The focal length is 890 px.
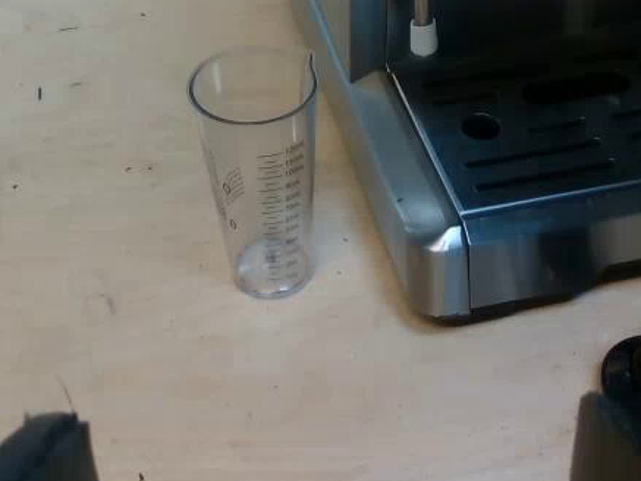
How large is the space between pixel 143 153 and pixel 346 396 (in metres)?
0.199

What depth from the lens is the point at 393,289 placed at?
1.408 feet

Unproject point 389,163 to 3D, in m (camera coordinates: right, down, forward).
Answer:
(0.032, -0.036, 0.416)

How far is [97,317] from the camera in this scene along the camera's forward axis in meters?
0.422

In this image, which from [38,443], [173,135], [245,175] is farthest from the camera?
[173,135]

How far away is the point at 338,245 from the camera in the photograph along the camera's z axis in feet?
1.478

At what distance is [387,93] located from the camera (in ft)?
1.469

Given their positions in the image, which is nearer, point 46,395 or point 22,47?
point 46,395

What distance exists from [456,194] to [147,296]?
156 millimetres

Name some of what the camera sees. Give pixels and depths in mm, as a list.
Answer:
- table [9,214]: 471 mm
- machine [540,71]: 455 mm

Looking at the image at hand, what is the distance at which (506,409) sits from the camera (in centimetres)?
38.2

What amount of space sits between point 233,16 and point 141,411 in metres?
0.306

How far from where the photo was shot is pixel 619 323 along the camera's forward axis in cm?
41.3

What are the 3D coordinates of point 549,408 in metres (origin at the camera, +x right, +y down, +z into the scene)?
(0.098, 0.072, 0.382)

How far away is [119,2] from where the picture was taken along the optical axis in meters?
0.610

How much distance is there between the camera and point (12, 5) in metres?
0.610

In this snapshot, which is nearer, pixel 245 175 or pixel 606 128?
pixel 245 175

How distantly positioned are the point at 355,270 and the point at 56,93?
23.0 centimetres
